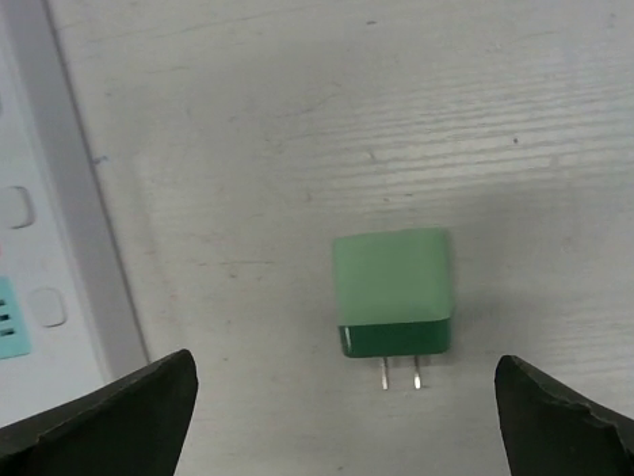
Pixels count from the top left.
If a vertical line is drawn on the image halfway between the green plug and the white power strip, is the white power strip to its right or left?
left

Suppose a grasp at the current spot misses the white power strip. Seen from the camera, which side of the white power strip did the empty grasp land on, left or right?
right

